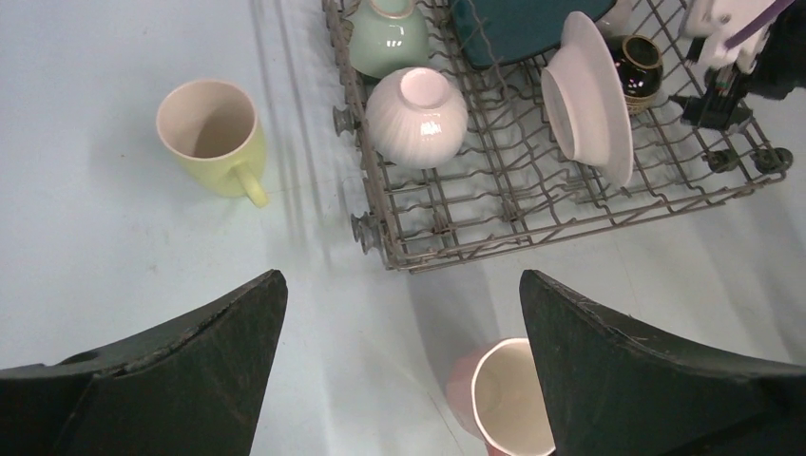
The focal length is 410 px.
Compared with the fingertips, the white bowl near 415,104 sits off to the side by 1.3 centimetres right.
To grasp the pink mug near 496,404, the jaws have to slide right.
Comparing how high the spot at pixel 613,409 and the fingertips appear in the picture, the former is lower.
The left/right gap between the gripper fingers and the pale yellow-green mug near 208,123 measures 18.5 centimetres left.
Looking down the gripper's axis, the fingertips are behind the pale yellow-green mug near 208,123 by 24.4 centimetres.
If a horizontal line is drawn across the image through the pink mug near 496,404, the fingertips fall above it.
